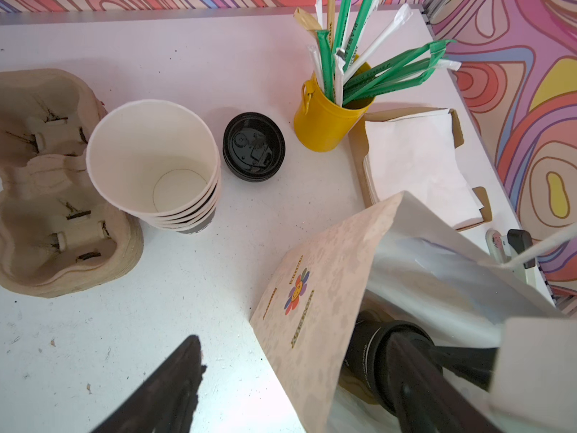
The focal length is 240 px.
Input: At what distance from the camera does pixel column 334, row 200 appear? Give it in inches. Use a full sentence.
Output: Pixel column 334, row 200 lies at roughly 16.3 inches from the camera.
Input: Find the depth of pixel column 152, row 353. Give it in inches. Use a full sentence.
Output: The distance from the camera to pixel column 152, row 353 is 12.1 inches.
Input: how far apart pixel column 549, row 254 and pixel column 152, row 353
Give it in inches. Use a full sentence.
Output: From pixel column 549, row 254 to pixel column 152, row 353 it is 31.8 inches.
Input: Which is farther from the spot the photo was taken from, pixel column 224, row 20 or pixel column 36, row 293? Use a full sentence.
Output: Of pixel column 224, row 20 and pixel column 36, row 293, the one with the larger depth is pixel column 224, row 20.
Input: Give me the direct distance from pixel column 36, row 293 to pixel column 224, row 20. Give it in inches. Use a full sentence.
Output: The vector from pixel column 36, row 293 to pixel column 224, row 20 has a length of 18.3 inches.
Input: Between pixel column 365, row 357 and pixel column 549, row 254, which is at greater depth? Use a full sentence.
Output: Of pixel column 365, row 357 and pixel column 549, row 254, the more distant from the viewpoint is pixel column 549, row 254.
